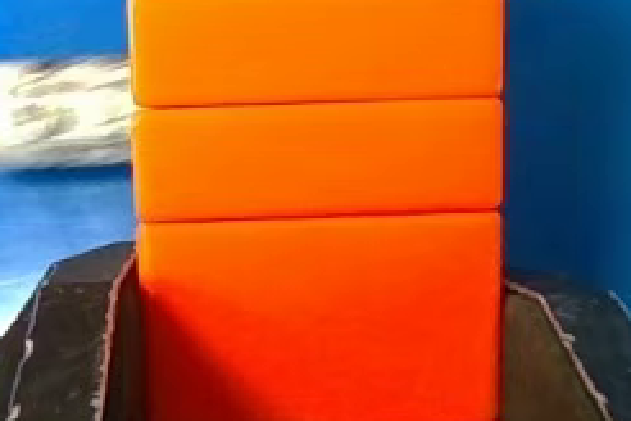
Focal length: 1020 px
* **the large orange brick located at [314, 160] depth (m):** 0.09
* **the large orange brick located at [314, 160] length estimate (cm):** 3
